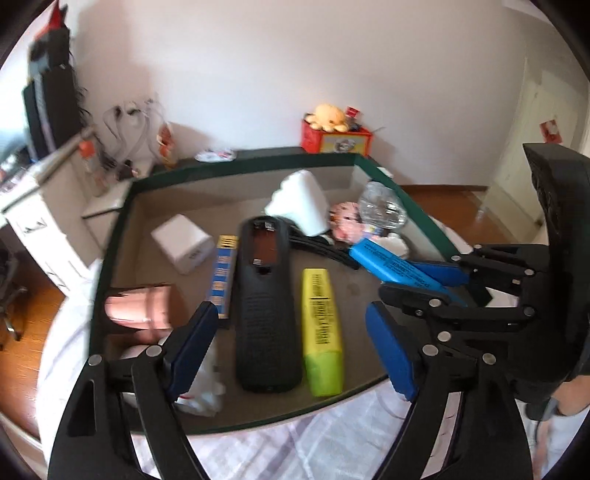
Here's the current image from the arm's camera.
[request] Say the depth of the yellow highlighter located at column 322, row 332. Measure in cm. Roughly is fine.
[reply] Approximately 15 cm
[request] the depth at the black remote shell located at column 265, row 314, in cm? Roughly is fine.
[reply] Approximately 15 cm
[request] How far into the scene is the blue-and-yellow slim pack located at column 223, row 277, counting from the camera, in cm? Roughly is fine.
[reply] Approximately 17 cm
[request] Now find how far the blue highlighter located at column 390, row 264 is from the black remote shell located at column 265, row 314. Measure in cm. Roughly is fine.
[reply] Approximately 10 cm
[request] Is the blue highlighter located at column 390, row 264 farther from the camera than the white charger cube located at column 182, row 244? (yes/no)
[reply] No
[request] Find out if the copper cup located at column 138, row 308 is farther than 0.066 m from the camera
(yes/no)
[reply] Yes
